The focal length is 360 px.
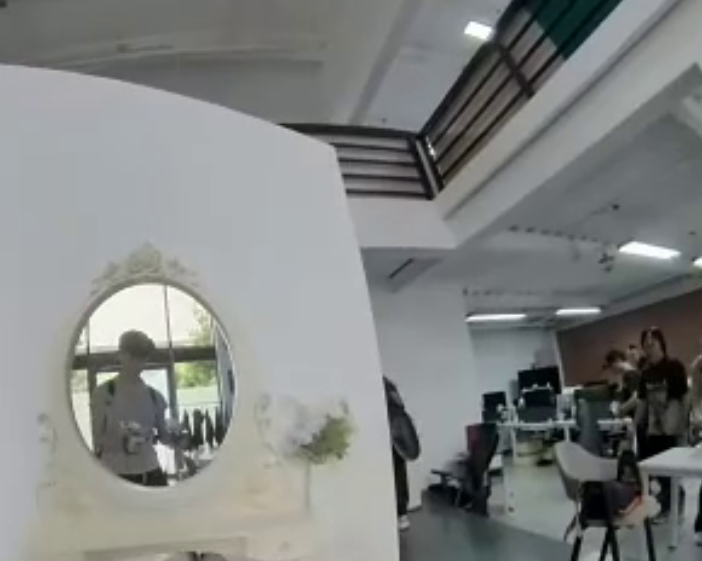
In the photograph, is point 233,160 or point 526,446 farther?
point 526,446

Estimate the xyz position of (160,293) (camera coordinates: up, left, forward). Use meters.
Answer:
(-0.020, 0.507, 0.913)

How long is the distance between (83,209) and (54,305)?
12.52 inches

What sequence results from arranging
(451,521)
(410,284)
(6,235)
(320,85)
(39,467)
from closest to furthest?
(39,467) → (6,235) → (451,521) → (410,284) → (320,85)

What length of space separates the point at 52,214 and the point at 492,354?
618.3cm

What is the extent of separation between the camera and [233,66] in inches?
189.60

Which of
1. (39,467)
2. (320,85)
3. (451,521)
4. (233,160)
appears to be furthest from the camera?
(320,85)

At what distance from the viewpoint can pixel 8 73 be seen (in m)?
1.01

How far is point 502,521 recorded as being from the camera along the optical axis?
2.92 metres

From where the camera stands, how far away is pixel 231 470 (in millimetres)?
803

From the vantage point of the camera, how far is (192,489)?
73.9 centimetres

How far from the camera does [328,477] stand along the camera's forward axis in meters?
0.92

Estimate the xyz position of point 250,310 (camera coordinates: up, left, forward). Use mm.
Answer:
(-78, 271, 993)

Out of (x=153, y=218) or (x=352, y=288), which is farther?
(x=352, y=288)

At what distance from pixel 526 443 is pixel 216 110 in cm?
674.2

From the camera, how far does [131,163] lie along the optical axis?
1.02 m

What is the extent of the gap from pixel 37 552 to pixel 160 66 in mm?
5491

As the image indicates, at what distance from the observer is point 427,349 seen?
4491mm

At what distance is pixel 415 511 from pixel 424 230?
2.67 m

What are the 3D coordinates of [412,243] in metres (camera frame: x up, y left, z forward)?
(0.319, -0.525, 3.341)

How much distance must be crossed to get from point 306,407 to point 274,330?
0.23 meters

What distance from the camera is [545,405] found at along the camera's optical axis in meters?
5.71
